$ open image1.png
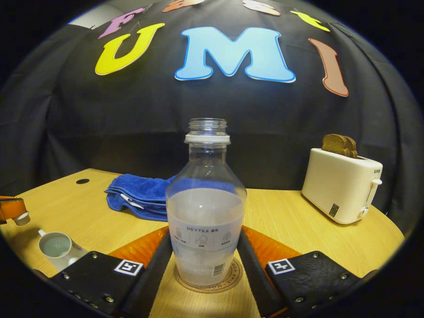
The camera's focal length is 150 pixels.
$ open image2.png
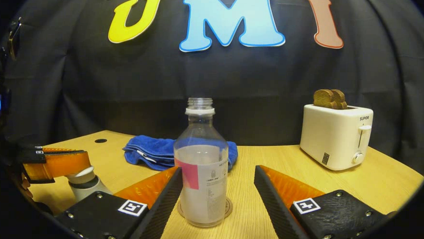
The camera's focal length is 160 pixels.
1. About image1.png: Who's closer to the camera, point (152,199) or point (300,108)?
point (152,199)
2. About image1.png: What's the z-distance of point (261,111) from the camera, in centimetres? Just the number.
37.0
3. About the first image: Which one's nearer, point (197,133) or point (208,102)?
point (197,133)
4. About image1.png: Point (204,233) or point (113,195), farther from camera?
point (113,195)
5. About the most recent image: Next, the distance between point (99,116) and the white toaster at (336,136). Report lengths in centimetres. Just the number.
89.2
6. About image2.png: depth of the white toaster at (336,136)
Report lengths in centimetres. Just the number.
24.4
